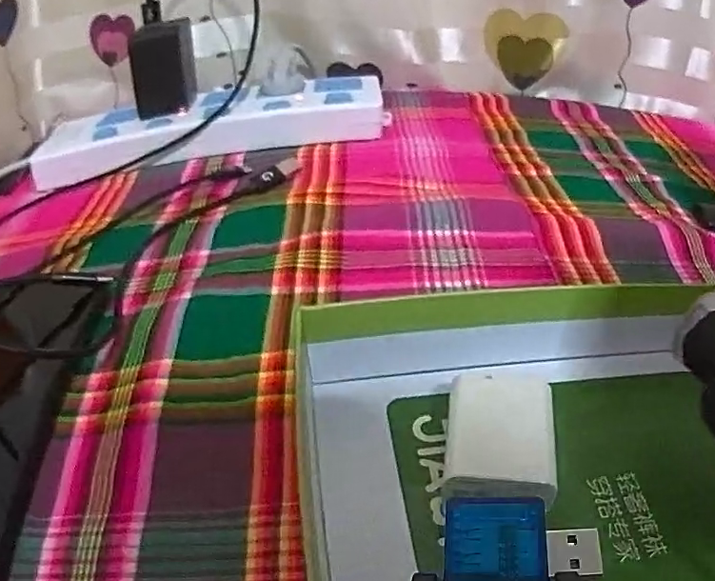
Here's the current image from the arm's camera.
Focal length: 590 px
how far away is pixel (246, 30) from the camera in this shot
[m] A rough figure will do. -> Depth: 0.44 metres.
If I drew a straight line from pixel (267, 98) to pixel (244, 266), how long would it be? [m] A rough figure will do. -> It's about 0.18 metres.
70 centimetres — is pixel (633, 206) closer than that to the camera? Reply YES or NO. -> YES
